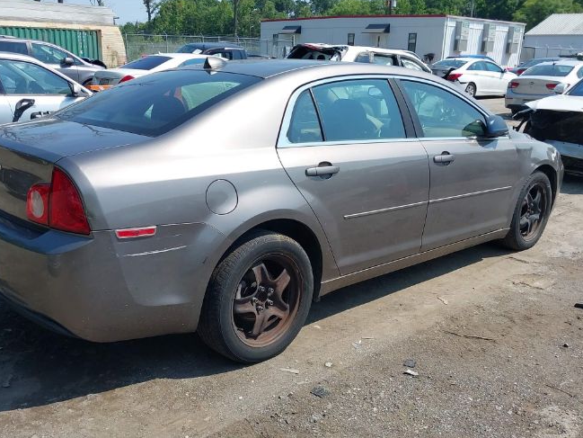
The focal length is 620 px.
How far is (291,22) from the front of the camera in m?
50.5

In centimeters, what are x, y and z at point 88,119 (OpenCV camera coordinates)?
(-125, -61, 380)

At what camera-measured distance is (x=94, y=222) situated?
285cm

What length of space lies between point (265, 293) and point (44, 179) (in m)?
1.37

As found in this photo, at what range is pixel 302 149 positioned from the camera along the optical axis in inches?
145

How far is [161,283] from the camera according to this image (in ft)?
10.1

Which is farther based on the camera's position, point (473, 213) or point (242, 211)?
point (473, 213)

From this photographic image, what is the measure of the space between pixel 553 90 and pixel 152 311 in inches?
620

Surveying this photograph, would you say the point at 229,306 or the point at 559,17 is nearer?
the point at 229,306

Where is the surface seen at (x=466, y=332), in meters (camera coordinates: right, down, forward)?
(1.18, 0.76, 4.18)

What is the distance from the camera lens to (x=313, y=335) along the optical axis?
13.3ft

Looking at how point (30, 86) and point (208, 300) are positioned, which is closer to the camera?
point (208, 300)

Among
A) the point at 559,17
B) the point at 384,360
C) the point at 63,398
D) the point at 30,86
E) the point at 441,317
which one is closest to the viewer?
the point at 63,398

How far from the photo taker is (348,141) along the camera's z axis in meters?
3.95

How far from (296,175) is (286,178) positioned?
85mm

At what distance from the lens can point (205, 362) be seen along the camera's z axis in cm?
362

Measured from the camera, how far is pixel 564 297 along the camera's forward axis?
4.88 m

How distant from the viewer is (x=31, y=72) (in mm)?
8239

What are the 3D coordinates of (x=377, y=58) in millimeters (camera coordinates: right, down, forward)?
(1850, -3436, 13466)

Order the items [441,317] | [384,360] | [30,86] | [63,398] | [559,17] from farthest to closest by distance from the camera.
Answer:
[559,17] → [30,86] → [441,317] → [384,360] → [63,398]

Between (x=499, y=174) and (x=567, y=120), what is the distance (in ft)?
14.1

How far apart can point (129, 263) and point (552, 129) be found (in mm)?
7671

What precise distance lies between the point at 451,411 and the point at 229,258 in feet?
4.63
